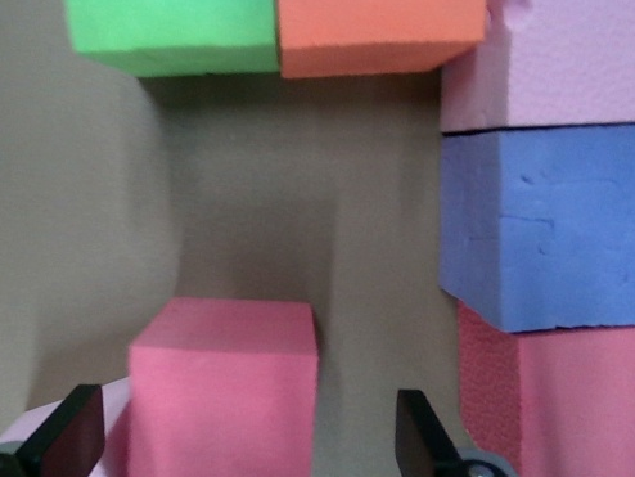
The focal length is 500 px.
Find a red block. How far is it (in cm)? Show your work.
Pixel: (223, 408)
Edges: (126, 407), (314, 415)
Size in the image = √((314 - 126)² + (415 - 407)²) = 188 px
Real size ≈ 5.9 cm
Distance from the camera = focal length × real size / size in the image = 500 × 5.9 / 188 = 15.7 cm
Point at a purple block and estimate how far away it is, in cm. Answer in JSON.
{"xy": [606, 35], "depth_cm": 13.9}
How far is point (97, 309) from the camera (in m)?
0.21
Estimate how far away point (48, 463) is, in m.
0.12
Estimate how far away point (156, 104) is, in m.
0.20
